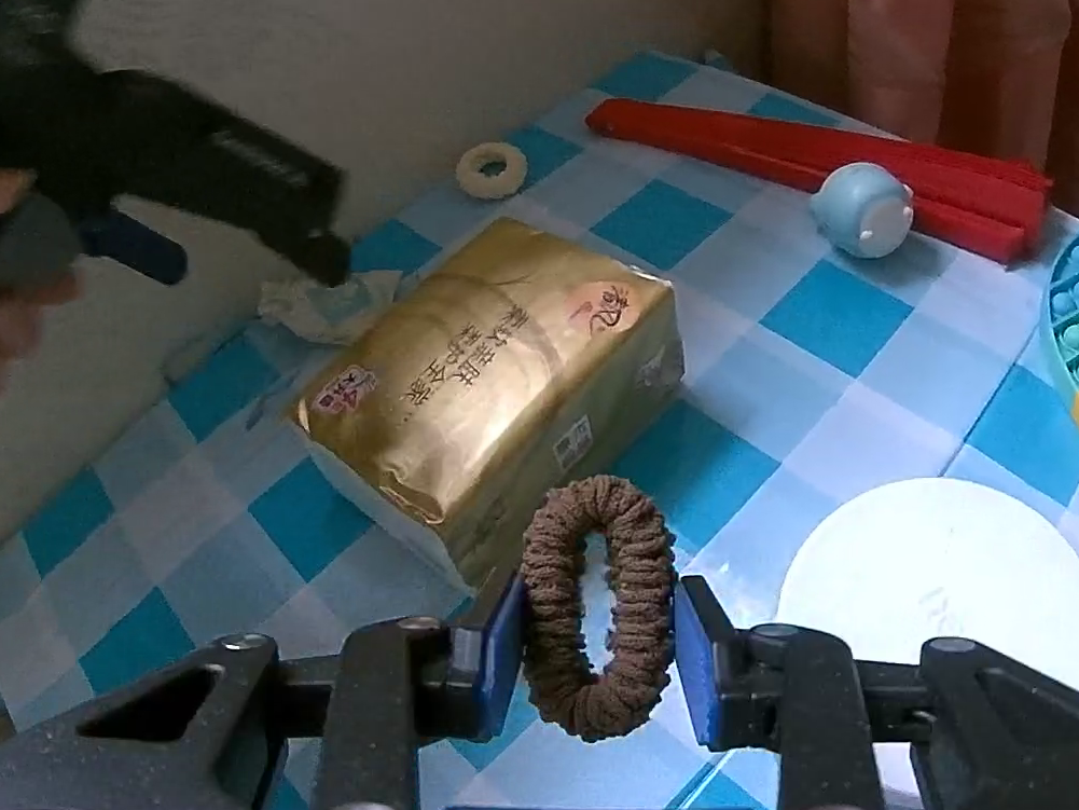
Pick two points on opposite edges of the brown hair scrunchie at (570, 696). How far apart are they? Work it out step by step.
Physical size ≈ 5.0 cm
Opposite edges: (598, 477), (598, 740)
Size in the image = 740 − 477 = 263 px
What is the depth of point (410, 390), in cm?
28.4
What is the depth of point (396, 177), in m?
0.44
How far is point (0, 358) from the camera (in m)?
0.17
